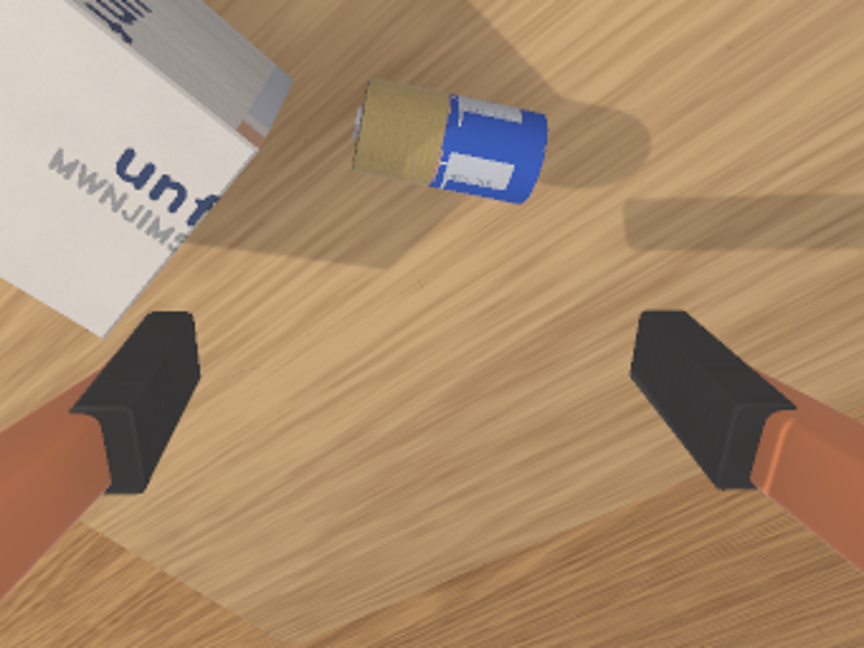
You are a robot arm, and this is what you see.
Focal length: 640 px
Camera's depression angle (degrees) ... 53
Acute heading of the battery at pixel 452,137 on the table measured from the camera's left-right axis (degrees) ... 14
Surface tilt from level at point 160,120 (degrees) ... 0
